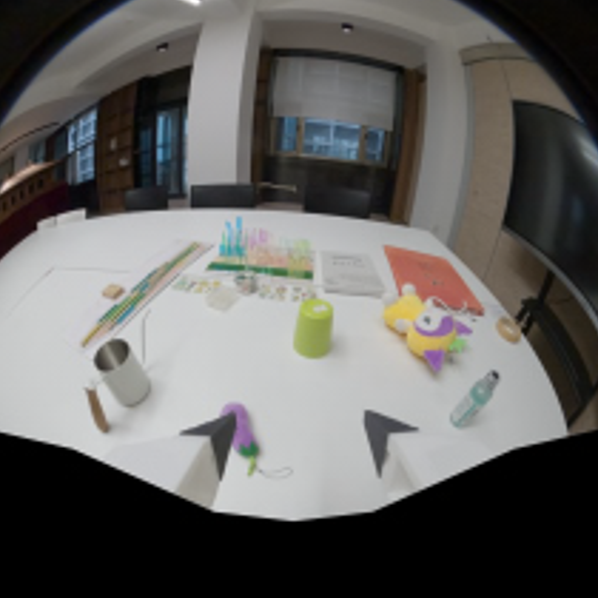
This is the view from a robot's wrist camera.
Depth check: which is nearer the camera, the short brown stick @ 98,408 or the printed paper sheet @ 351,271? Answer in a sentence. Looking at the short brown stick @ 98,408 and the printed paper sheet @ 351,271, the camera sits closer to the short brown stick.
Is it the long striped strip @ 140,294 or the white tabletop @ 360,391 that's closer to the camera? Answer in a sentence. Comparing the long striped strip @ 140,294 with the white tabletop @ 360,391, the nearer to the camera is the white tabletop.
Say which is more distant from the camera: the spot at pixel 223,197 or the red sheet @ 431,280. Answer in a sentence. Of the two, the spot at pixel 223,197 and the red sheet @ 431,280, the farther is the spot at pixel 223,197.
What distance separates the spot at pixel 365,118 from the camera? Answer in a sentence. The estimated depth of the spot at pixel 365,118 from the camera is 140.2 inches.
